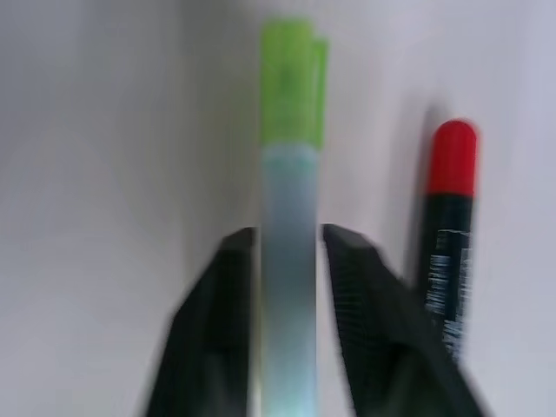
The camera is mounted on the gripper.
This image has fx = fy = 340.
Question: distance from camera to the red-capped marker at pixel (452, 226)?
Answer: 11.8 cm

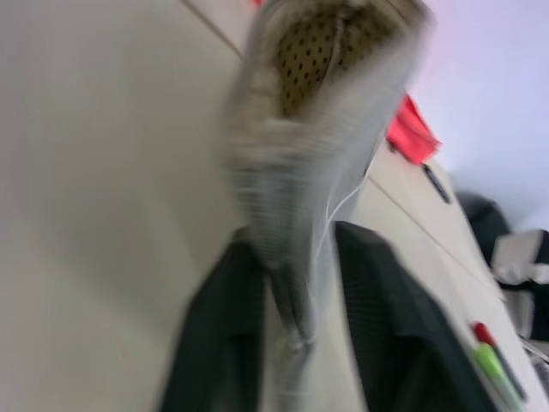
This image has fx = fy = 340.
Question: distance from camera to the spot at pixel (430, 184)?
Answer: 53.4 cm

